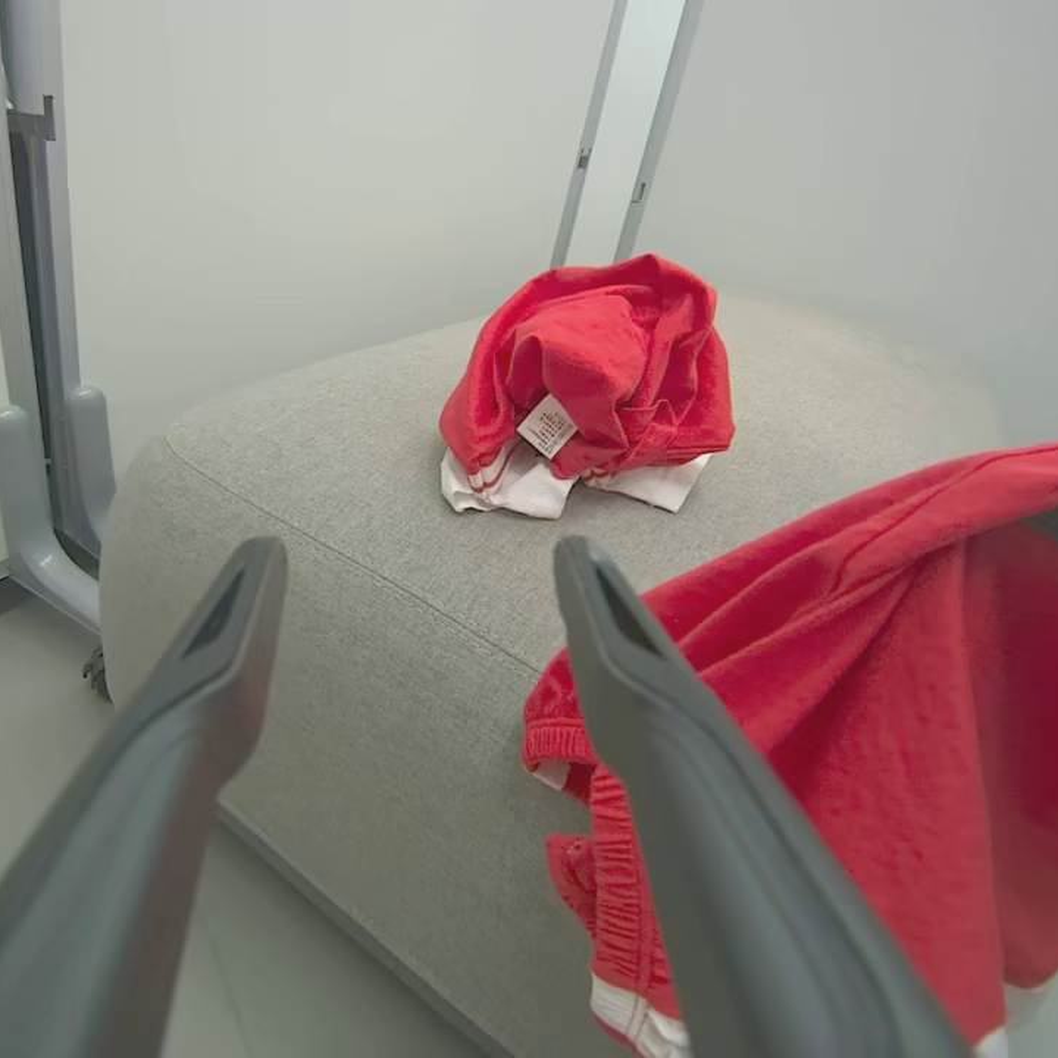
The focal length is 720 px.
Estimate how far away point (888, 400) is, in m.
0.67
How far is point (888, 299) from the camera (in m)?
1.13
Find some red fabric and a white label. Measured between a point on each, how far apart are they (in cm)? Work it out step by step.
Red fabric: at (597, 340), depth ~ 35.5 cm
White label: at (544, 428), depth ~ 38.8 cm
Difference across the image ~ 4.6 cm
Depth difference = 38.8 - 35.5 = 3.3 cm
Straight-line distance = sqrt(difference across the image**2 + depth difference**2) = sqrt(4.6**2 + 3.3**2) = 5.7 cm
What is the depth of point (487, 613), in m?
0.34
